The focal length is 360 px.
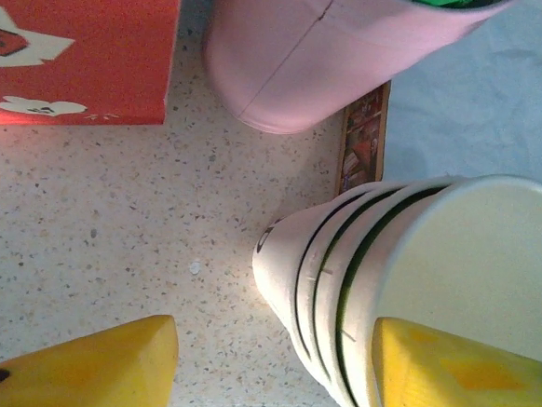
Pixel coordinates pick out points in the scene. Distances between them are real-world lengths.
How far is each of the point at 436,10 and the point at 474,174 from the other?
0.19 m

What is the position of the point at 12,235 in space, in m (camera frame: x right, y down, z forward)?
(-0.146, 0.018, 0.202)

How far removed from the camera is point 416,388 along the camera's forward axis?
69 millimetres

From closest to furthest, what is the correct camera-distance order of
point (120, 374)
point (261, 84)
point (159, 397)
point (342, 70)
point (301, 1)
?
point (120, 374)
point (159, 397)
point (301, 1)
point (342, 70)
point (261, 84)

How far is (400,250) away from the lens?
8.8 cm

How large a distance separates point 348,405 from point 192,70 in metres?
0.21

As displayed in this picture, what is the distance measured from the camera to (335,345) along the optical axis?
0.331 ft

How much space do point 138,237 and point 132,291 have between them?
0.03 metres

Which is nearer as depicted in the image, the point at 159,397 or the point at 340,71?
the point at 159,397

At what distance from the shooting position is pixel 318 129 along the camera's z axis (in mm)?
259

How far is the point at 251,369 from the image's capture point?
23.9 centimetres

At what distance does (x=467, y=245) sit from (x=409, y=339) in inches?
2.26

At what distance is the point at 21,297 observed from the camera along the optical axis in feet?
0.67

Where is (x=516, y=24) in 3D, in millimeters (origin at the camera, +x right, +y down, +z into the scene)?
(188, -137, 275)

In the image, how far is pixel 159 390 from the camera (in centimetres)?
8.5

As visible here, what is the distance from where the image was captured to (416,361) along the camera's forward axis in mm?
69

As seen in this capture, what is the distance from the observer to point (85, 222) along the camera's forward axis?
21.4 cm

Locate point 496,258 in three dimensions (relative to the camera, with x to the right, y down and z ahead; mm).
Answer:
(75, 18, 120)

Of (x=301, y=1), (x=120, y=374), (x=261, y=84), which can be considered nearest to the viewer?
(x=120, y=374)

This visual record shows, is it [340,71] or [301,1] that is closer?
[301,1]

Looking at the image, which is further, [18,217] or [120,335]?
[18,217]

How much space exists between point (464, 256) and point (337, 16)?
3.45 inches

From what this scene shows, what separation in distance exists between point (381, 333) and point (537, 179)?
266 mm
